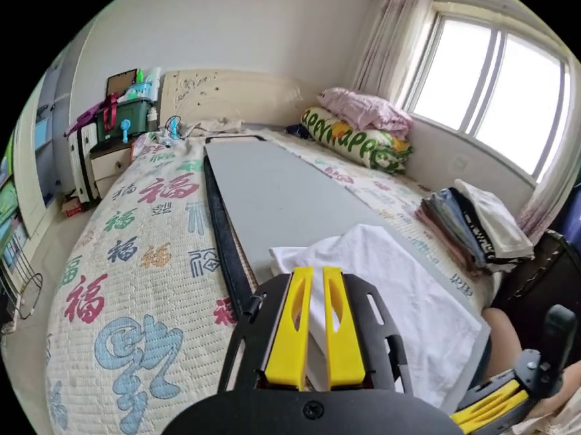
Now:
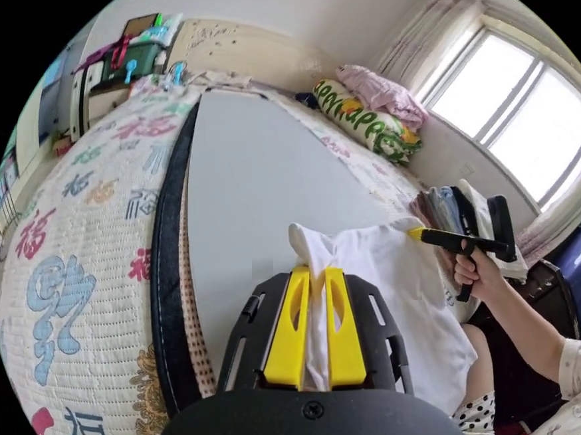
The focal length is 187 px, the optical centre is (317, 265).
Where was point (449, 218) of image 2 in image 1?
[453, 217]
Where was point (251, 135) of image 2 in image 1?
[269, 183]
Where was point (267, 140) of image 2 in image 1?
[284, 186]
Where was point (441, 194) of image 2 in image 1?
[441, 196]
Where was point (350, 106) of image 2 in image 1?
[340, 130]
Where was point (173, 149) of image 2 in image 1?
[209, 209]
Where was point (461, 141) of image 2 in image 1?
[447, 136]
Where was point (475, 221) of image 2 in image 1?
[476, 215]
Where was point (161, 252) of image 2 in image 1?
[240, 300]
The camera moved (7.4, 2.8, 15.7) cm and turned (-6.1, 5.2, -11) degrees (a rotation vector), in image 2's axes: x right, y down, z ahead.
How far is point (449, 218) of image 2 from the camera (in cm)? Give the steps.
In image 1: (453, 217)
Lens distortion: too large to triangulate
Depth by eye ≈ 109.7 cm
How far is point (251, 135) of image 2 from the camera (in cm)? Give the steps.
In image 1: (269, 183)
Lens distortion: too large to triangulate
Depth by eye ≈ 81.7 cm
